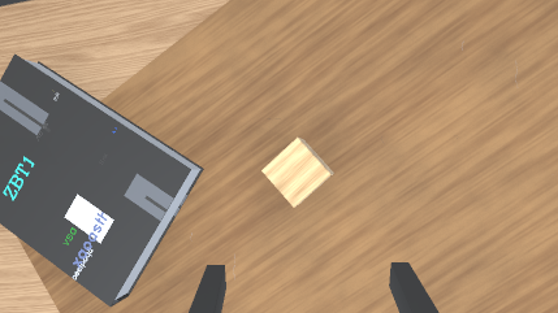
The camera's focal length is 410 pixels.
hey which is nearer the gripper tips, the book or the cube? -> the cube
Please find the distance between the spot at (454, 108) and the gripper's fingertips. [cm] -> 18.7 centimetres
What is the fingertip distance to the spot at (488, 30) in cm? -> 23.1 centimetres
